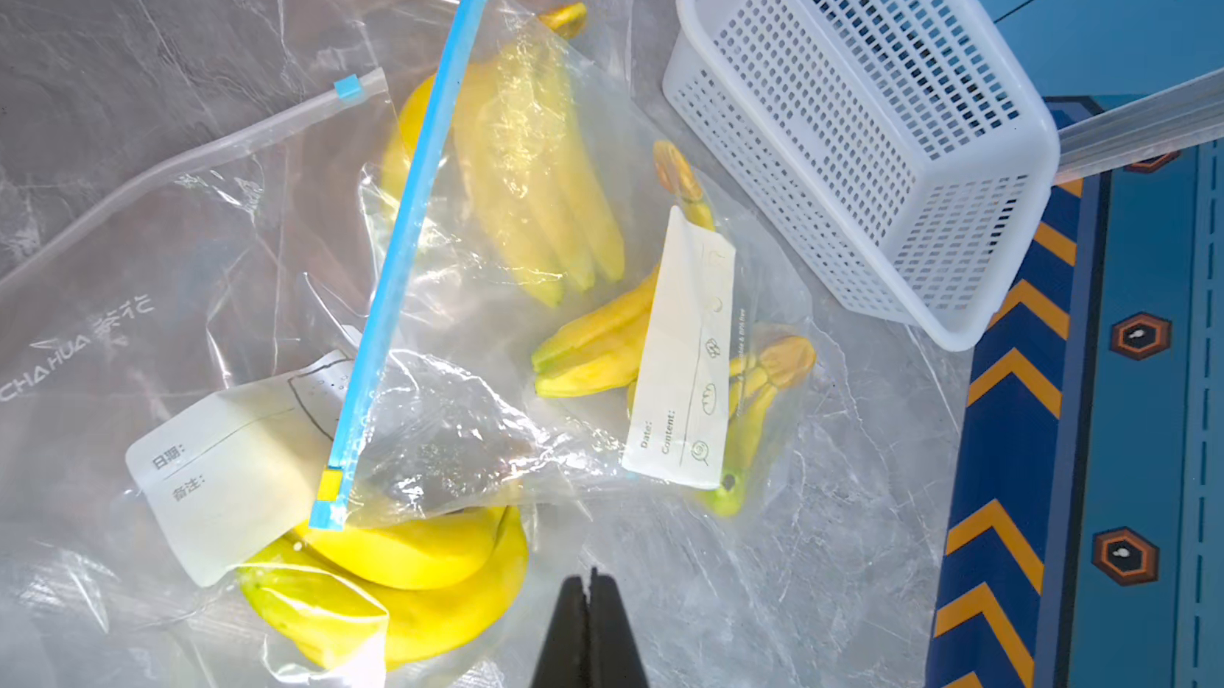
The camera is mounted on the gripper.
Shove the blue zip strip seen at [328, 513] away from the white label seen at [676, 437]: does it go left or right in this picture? Left
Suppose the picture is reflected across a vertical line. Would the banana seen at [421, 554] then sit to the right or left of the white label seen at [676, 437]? Right
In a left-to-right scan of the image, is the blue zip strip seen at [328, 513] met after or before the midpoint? Before
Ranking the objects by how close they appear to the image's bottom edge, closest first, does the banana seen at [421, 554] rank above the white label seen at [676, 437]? Yes
